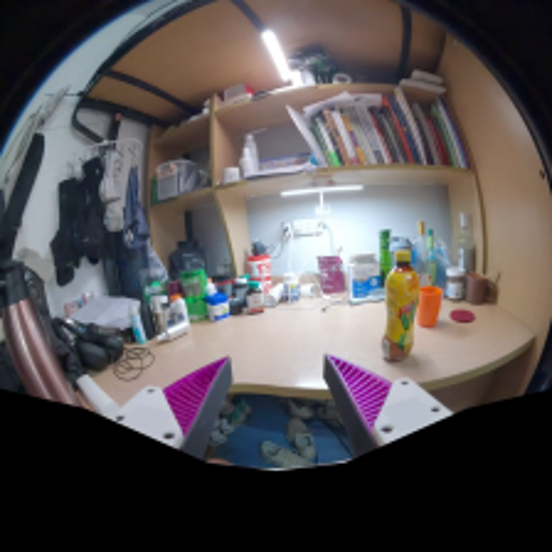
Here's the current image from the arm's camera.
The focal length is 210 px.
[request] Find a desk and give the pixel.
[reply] x=296, y=353
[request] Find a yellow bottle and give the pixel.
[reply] x=400, y=301
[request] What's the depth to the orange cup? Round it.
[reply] 43 cm.
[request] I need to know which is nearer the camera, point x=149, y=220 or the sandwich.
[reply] Not in this picture.
